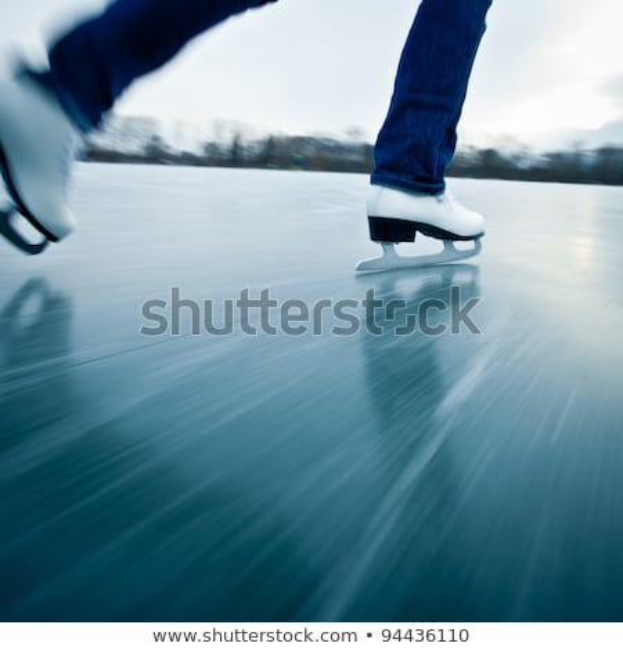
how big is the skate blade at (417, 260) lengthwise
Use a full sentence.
Measured end to end, the skate blade at (417, 260) is approximately 0.9 feet.

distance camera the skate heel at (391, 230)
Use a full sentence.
Judging by eye, the skate heel at (391, 230) is 5.1 feet from the camera.

